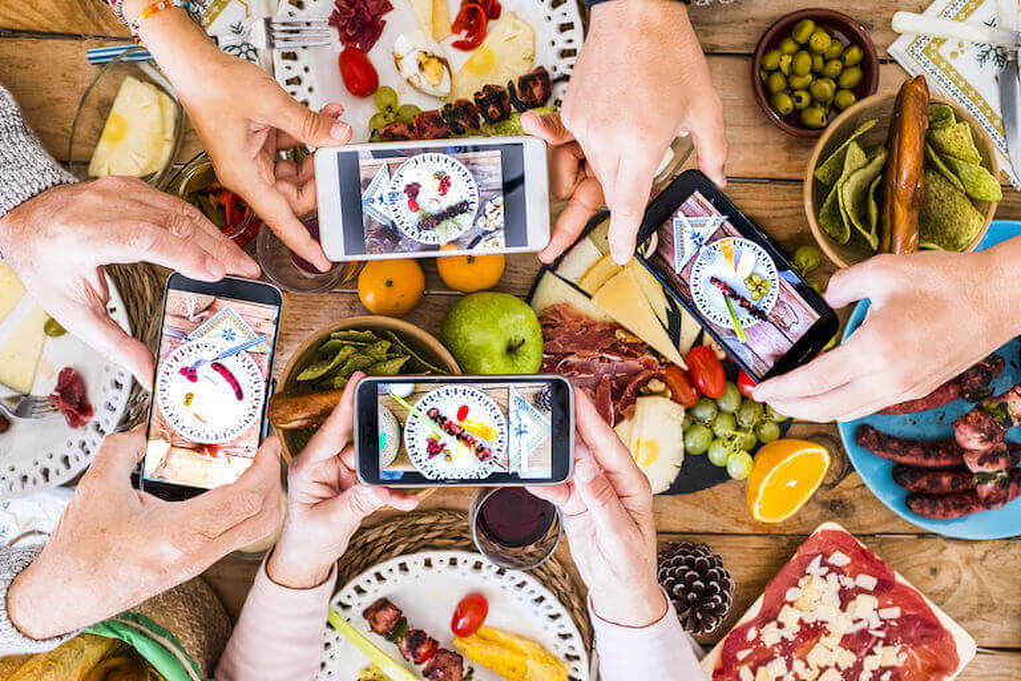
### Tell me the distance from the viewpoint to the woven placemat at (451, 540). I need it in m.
Approximately 0.653 m.

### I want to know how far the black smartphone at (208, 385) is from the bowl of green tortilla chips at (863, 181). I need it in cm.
The distance is about 48.8 cm.

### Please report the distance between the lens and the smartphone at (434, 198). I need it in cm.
The depth is 58.2 cm.

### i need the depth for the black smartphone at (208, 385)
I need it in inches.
Around 23.0 in.

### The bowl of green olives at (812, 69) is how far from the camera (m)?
Around 0.628 m.

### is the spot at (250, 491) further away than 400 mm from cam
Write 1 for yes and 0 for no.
1

